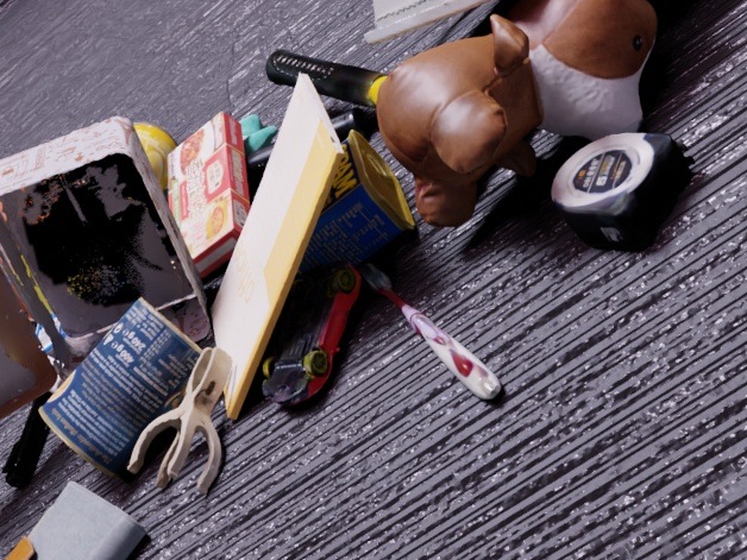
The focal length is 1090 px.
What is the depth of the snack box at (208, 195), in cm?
95.7
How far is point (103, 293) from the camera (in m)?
0.984
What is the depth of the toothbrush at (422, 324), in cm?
66.5
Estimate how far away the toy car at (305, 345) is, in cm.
72.2
